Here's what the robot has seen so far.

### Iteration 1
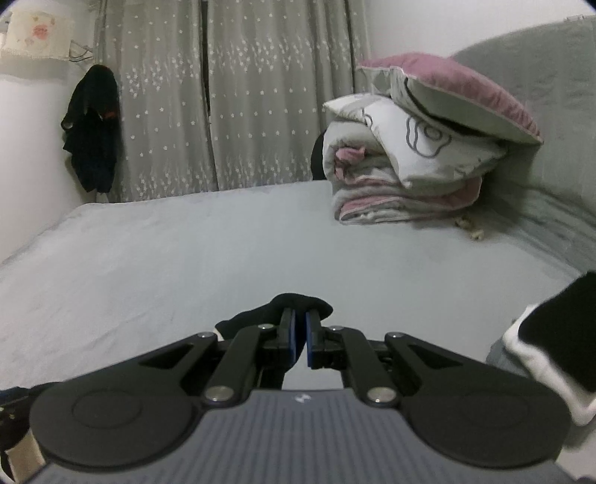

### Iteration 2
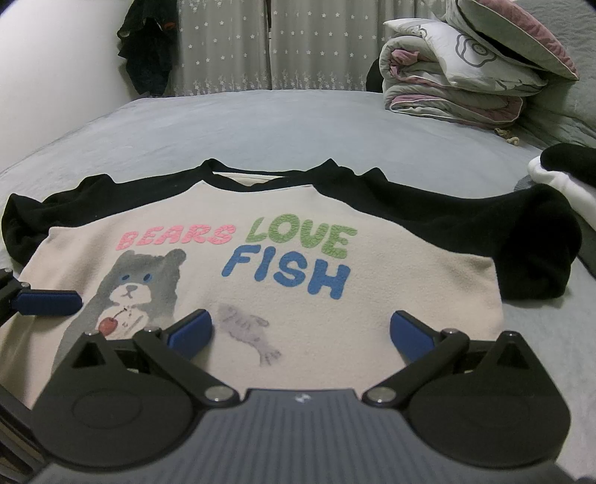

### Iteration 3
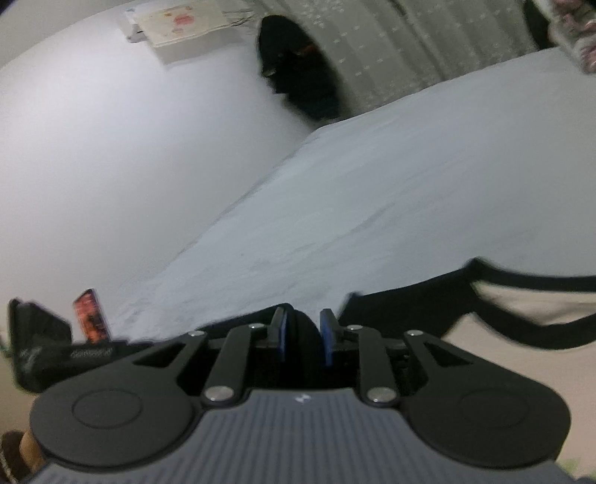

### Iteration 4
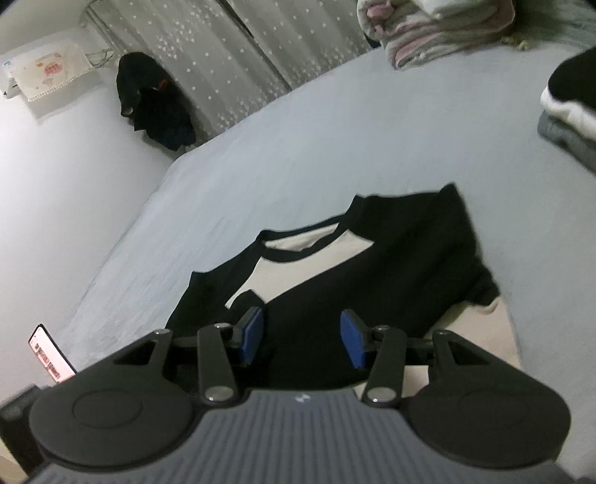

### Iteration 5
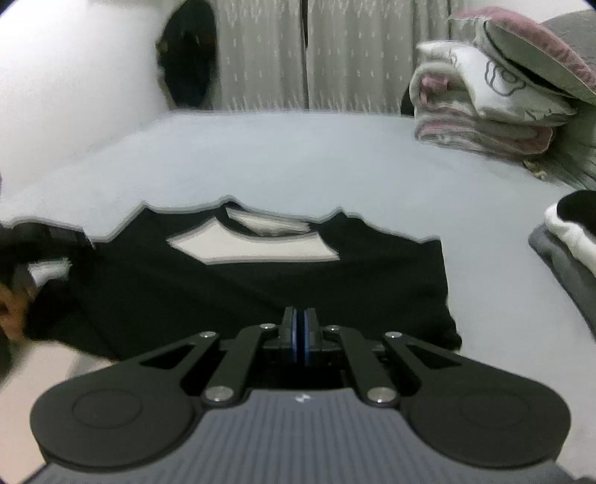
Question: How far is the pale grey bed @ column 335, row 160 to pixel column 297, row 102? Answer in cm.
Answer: Around 192.0 cm.

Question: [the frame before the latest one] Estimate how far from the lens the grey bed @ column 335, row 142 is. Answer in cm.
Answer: Roughly 49.6 cm.

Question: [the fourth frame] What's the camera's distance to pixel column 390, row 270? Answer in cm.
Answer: About 22.7 cm.

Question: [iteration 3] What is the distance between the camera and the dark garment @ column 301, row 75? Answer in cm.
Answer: Around 198.2 cm.

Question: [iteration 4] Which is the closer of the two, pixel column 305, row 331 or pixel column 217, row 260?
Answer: Pixel column 305, row 331 is nearer.

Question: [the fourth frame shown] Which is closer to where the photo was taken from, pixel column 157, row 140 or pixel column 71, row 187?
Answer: Going with pixel column 71, row 187.

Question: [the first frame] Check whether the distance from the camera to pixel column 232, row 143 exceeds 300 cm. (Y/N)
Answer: N

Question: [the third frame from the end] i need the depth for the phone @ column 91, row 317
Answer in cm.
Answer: I'd estimate 31.7 cm.

